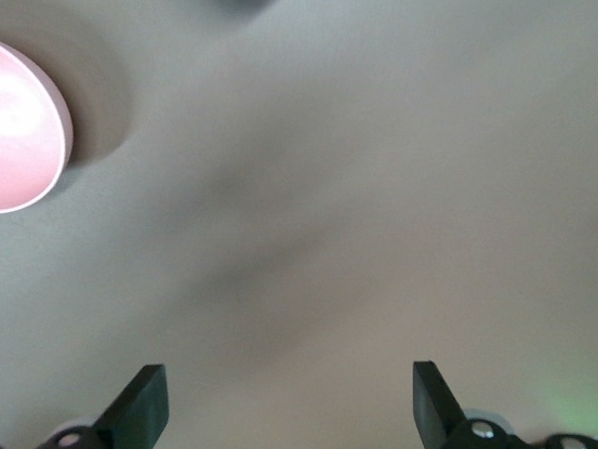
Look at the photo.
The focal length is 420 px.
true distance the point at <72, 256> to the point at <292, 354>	24.9cm
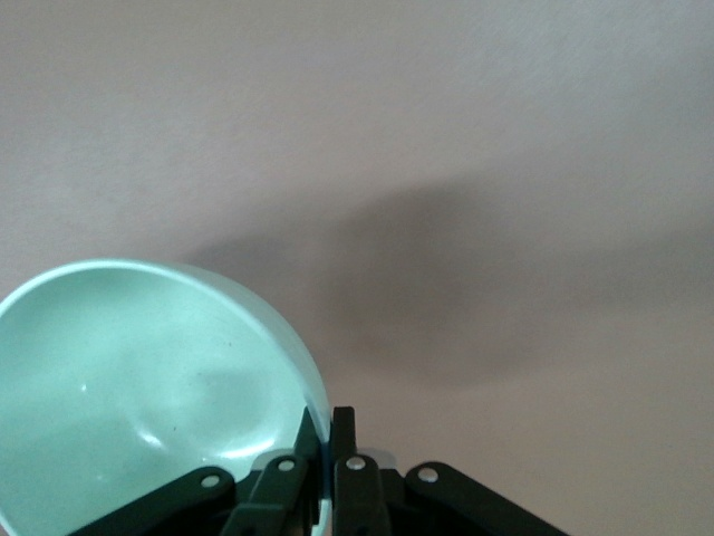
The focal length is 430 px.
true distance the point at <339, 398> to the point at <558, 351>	15.6cm
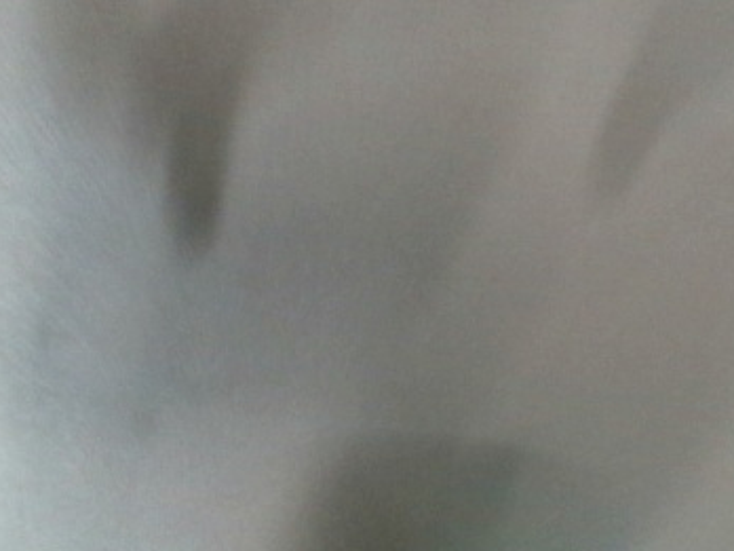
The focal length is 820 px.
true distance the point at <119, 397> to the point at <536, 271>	11.0cm
